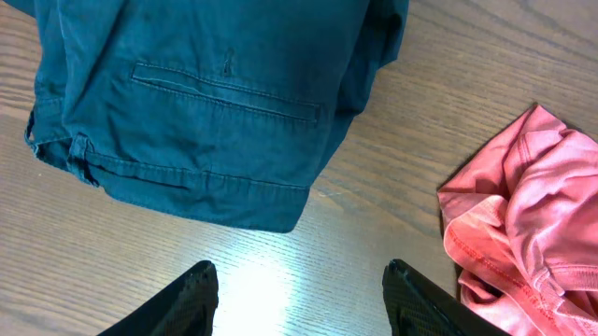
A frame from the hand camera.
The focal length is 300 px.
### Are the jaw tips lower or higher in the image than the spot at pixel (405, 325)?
higher

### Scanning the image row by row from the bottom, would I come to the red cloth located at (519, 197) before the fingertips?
no

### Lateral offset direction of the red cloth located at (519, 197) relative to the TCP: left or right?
right

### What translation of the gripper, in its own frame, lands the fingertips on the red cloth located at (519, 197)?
right by 19.1 cm, then down by 6.6 cm, then forward by 15.4 cm

